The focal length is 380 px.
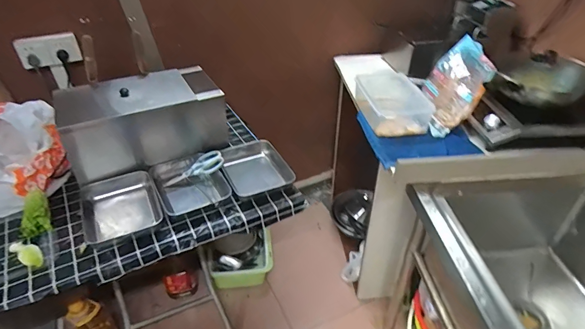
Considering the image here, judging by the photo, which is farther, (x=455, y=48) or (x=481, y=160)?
(x=455, y=48)

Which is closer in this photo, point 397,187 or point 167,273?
point 397,187

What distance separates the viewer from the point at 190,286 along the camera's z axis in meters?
1.64

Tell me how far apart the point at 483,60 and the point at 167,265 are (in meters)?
1.41

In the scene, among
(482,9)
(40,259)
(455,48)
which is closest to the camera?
(40,259)

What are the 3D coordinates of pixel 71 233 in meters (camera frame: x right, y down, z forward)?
(-0.617, 0.192, 1.049)

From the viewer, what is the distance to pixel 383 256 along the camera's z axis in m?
1.49

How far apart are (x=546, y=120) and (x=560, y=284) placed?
0.52 metres

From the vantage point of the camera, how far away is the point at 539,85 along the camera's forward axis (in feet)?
3.81

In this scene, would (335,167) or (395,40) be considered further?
(335,167)

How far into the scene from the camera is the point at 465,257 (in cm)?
87.9

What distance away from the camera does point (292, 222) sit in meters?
1.95

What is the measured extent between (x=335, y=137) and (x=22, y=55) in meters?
1.32

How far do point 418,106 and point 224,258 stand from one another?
40.89 inches

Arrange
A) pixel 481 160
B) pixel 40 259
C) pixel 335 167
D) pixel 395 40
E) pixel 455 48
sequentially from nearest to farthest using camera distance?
1. pixel 40 259
2. pixel 481 160
3. pixel 455 48
4. pixel 395 40
5. pixel 335 167

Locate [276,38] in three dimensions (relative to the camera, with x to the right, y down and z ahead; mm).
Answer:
(-64, -520, 1551)

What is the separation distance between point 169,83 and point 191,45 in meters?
0.26

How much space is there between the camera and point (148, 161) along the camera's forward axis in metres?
1.28

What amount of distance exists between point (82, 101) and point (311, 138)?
1.04m

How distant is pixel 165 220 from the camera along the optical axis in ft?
3.40

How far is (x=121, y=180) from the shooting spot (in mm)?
1156

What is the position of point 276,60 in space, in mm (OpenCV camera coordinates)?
(-67, -440, 1581)

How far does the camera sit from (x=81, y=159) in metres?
1.16
